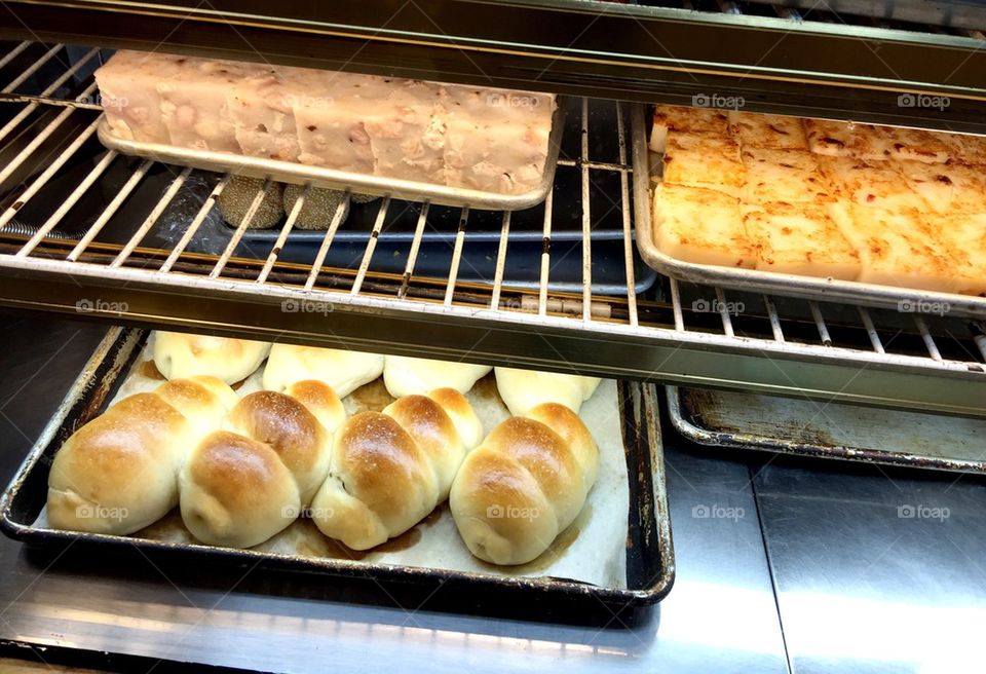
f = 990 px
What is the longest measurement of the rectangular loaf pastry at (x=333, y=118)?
28.1 centimeters
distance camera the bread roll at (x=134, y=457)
62.7 centimeters
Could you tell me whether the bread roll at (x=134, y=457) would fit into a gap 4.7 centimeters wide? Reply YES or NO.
NO
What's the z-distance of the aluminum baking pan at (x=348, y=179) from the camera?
62.8 centimeters
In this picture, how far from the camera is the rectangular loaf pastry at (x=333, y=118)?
61.5 centimeters
